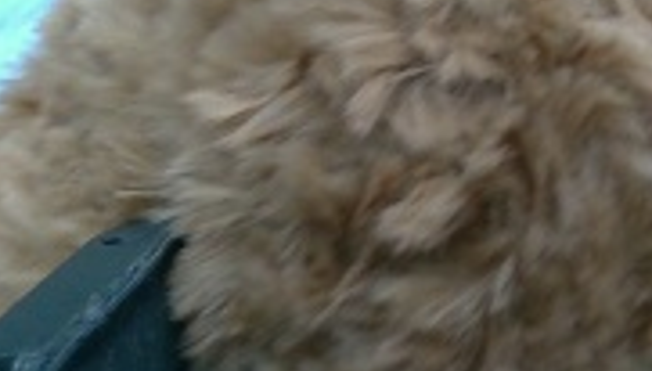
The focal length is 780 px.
Question: Depth-wise, the point at 452,203 or the point at 45,250: which comes first?
Options: the point at 452,203 | the point at 45,250
Answer: the point at 452,203

Question: How far into the scene is the point at 531,315, counting from the camera?
Options: 79 mm | 363 mm | 169 mm
Answer: 79 mm

Question: From where this photo was taken, how far away is the point at 228,163?
Options: 200 mm | 91 mm
Answer: 91 mm

Question: depth from camera for the point at 275,19
Options: 161 mm | 91 mm
Answer: 91 mm

Question: Find the distance between the point at 412,135 and the point at 354,354.
Options: 12 mm | 24 mm | 48 mm | 96 mm
Answer: 24 mm

